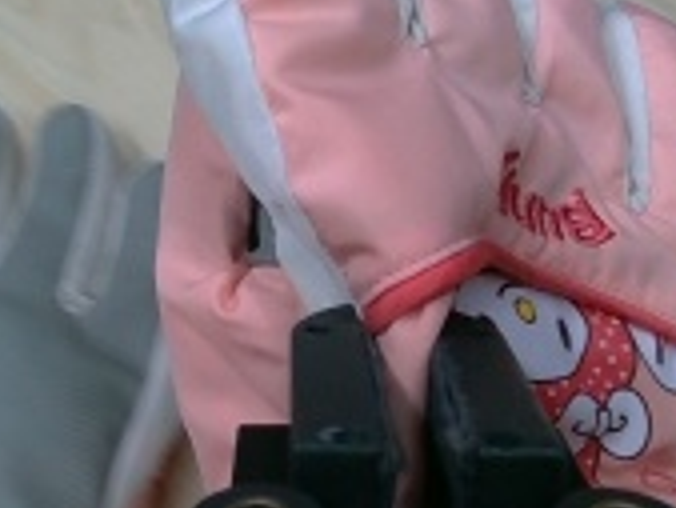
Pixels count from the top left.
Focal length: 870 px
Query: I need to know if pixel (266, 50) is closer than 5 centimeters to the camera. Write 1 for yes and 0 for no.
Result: 0
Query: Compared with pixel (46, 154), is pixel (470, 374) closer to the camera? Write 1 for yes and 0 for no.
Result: 1
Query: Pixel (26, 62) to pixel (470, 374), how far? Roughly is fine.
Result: 25 centimeters
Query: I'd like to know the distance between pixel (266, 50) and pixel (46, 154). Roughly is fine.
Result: 16 centimeters
